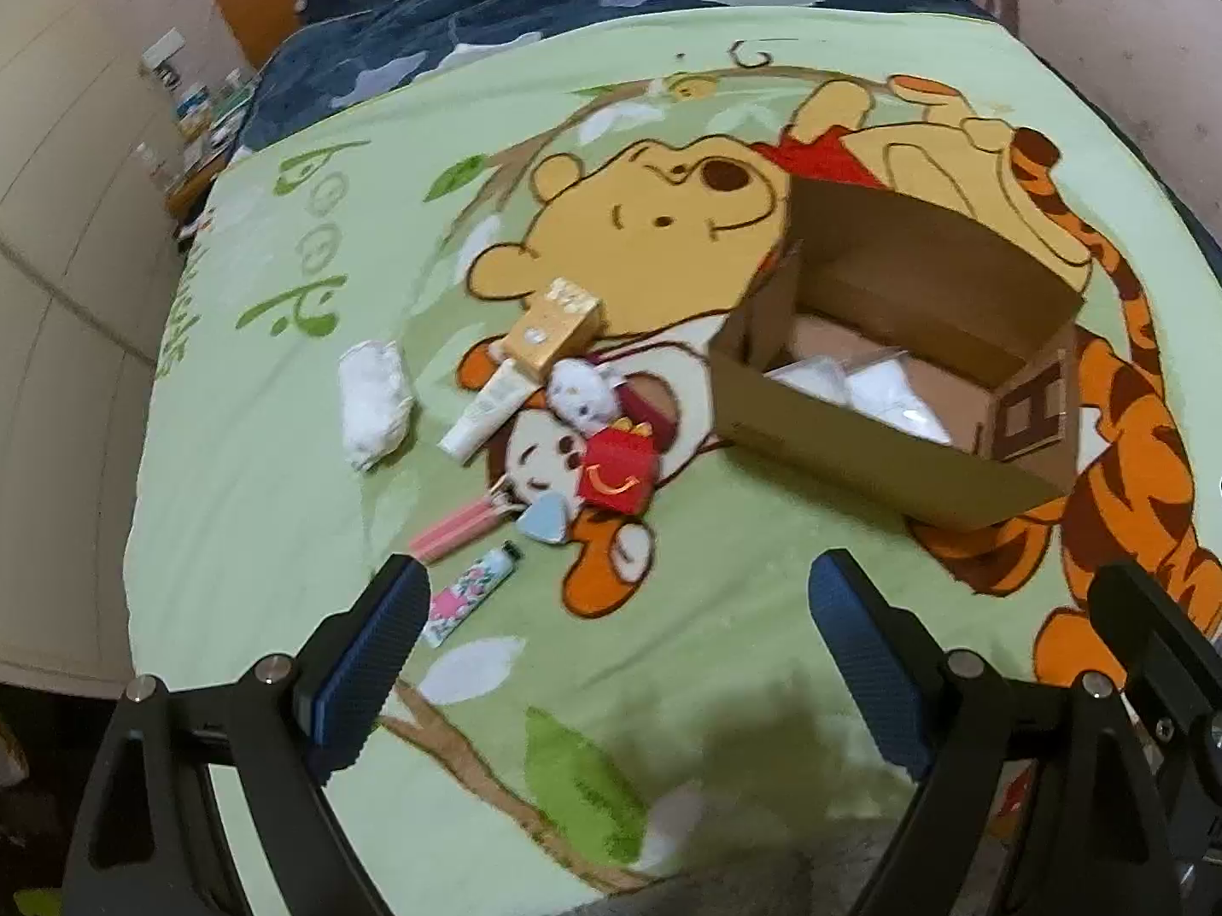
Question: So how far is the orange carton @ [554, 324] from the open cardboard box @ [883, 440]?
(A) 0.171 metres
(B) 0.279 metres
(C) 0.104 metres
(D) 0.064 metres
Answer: B

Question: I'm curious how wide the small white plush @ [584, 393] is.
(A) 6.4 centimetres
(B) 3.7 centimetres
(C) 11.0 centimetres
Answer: A

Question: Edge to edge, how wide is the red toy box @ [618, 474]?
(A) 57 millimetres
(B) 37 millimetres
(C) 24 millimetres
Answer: A

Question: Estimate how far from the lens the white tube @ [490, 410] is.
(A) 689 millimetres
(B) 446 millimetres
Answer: B

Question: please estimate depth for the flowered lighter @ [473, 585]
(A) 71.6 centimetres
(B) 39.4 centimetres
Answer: B

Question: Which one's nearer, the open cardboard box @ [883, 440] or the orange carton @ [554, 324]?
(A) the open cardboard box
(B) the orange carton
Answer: A

